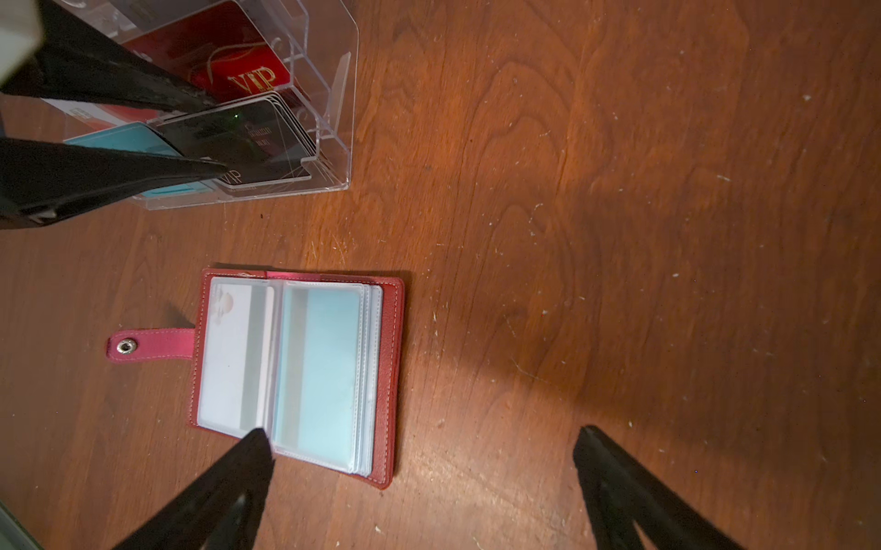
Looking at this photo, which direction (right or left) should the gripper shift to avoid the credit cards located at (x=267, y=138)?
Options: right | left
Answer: right
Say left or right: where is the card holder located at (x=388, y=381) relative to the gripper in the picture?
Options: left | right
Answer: left
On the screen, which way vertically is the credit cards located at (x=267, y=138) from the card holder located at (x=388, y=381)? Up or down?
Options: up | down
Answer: up
